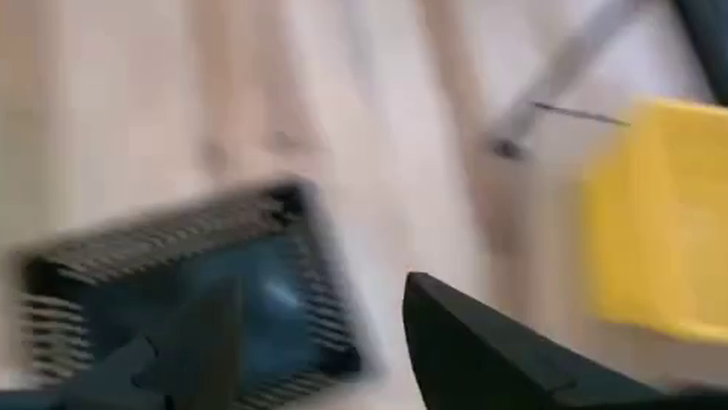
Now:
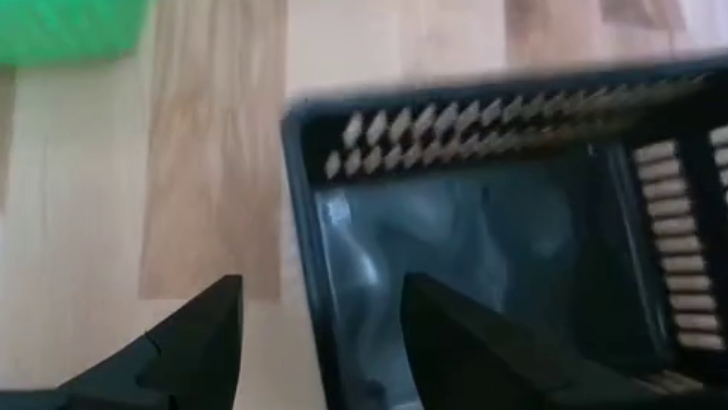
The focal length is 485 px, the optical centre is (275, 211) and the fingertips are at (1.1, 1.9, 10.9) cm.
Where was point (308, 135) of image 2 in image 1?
[32, 278]
